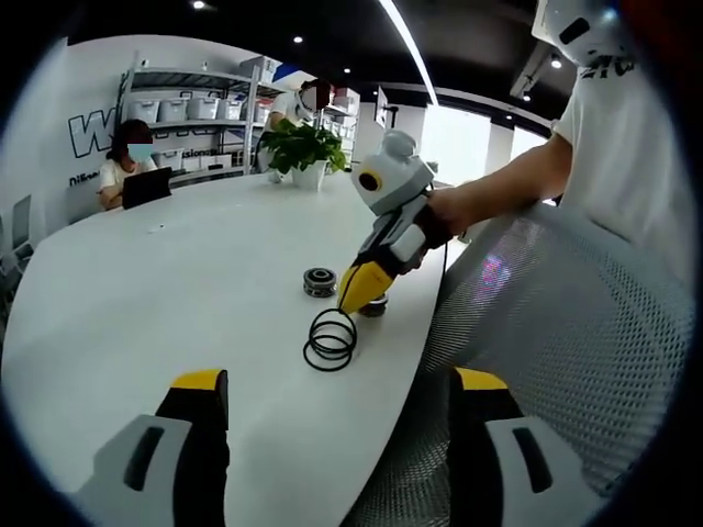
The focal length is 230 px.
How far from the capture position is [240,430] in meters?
0.12

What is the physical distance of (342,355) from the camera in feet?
0.67

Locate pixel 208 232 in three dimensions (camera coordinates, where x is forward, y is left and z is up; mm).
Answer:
(419, 289, 74)

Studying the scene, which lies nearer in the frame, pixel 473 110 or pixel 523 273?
pixel 523 273

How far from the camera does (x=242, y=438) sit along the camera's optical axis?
11.6 cm

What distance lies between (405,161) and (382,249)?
0.322ft

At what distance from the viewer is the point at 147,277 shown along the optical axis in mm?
252

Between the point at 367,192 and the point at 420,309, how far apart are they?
6.18 inches

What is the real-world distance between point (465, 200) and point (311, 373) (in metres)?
0.25

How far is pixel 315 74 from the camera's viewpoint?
3240 mm

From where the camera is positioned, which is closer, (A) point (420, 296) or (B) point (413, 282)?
(A) point (420, 296)

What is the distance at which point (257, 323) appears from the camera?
0.735 feet

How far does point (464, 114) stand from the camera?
4.25 meters

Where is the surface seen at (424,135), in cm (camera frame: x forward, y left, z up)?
(488.5, -193.4, 329.0)

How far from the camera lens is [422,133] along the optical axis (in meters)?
4.88

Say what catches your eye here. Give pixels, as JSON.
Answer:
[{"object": "mesh chair", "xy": [527, 363]}]

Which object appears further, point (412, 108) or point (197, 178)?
point (412, 108)

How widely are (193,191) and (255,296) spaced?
0.83 meters
